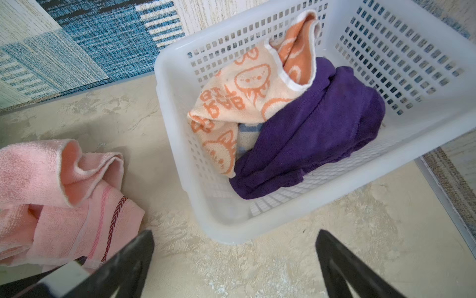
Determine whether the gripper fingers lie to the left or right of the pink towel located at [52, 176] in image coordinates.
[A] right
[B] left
A
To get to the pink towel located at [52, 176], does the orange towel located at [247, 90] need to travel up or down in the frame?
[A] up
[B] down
B
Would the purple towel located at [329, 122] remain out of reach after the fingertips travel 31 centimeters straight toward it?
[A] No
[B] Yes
A
